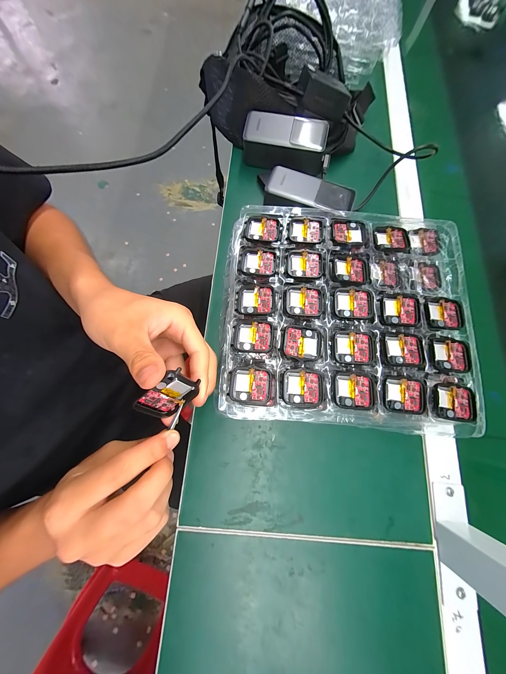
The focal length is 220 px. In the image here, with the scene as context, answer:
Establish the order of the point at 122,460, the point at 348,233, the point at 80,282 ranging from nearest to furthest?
the point at 122,460 → the point at 80,282 → the point at 348,233

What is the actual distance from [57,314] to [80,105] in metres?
2.085

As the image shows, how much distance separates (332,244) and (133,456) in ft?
0.990

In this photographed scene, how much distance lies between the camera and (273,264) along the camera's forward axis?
0.897ft

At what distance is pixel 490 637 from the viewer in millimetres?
356

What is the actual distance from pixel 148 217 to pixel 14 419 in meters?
1.295

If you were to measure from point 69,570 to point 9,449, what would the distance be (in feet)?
3.622

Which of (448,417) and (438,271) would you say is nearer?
(448,417)

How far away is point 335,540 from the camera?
0.253 m

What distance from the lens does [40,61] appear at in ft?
4.596

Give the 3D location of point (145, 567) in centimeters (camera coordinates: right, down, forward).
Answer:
(-37.2, 79.7, 76.0)

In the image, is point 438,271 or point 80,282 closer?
point 80,282

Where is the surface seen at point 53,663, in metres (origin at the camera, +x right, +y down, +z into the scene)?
(-0.471, 0.771, 0.518)

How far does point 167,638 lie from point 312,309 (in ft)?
1.249

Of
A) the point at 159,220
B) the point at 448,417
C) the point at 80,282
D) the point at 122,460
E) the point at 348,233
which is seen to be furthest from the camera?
the point at 159,220

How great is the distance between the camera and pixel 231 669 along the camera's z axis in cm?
22.5

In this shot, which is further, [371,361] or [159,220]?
[159,220]

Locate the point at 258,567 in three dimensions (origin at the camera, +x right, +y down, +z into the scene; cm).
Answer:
(0.7, 25.6, 24.4)

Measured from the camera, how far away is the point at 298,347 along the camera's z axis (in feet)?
0.797

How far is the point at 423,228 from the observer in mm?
300

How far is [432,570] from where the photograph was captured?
0.813 feet

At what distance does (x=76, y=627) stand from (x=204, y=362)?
0.945m

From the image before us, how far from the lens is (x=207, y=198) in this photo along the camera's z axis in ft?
3.967
